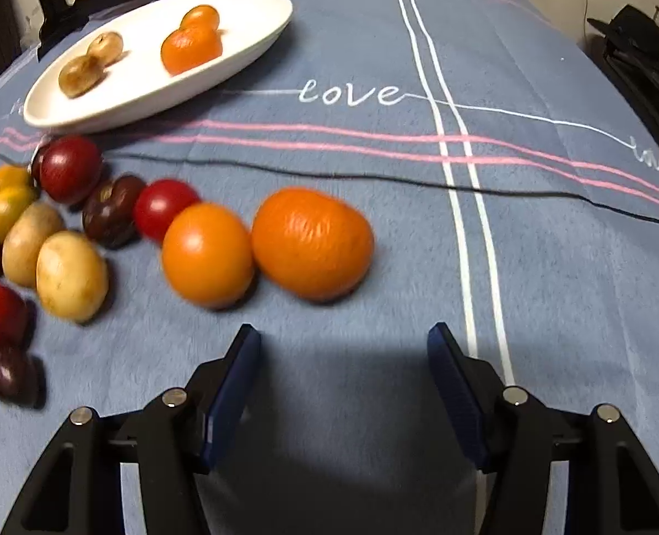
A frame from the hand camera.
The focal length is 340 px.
In this image, the spot at pixel (498, 354) is behind the spot at pixel (215, 509) by roughly 0.024 metres.
In this photo, of the spot at pixel (470, 487) and the spot at pixel (191, 105), the one closer to the camera is the spot at pixel (470, 487).
Going straight from the spot at pixel (498, 354) to the spot at pixel (470, 487) covers 0.053 metres.
The Euclidean distance from the spot at pixel (390, 54) to the spot at pixel (191, 105) measures 0.150 metres.
The distance between the lens and the spot at pixel (285, 426) is 0.109 metres.
The spot at pixel (390, 54) lies at roughly 0.215 metres from the camera.
In this image, the depth of the spot at pixel (477, 194) is roughly 0.151 metres.
